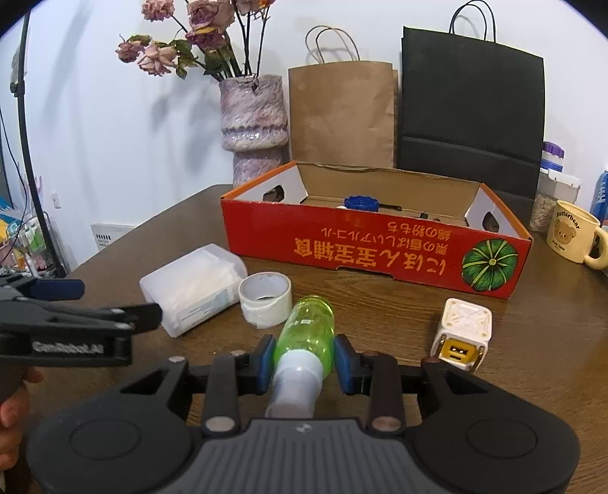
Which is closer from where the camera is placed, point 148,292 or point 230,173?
point 148,292

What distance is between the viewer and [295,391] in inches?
3.95

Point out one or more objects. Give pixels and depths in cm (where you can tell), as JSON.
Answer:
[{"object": "black paper bag", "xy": [471, 106], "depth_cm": 32.9}, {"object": "open red cardboard box", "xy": [376, 247], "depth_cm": 26.3}, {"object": "brown paper bag", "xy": [342, 113], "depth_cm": 44.8}, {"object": "yellow mug", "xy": [573, 237]}, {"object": "green plastic bottle", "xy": [307, 328], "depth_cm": 13.3}, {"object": "white cube adapter", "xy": [463, 333], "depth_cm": 16.7}]

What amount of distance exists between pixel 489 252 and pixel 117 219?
1136 mm

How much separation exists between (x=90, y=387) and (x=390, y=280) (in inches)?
11.60

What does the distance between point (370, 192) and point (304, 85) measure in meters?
0.251

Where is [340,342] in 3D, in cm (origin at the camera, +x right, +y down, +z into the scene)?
(1.6, 3.0, 12.2)

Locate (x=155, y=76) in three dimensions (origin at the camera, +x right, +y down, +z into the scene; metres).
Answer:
(-0.415, -0.551, 0.559)

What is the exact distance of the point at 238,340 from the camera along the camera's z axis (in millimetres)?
216

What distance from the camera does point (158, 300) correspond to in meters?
0.201

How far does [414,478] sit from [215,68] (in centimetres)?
60.4

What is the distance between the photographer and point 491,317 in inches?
6.93

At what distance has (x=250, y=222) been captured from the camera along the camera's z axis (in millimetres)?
297

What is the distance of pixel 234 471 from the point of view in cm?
4.1

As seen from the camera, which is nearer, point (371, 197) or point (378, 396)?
point (378, 396)

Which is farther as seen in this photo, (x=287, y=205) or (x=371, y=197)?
(x=371, y=197)

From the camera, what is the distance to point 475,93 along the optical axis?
1.034ft

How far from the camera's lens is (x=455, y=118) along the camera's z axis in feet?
1.150
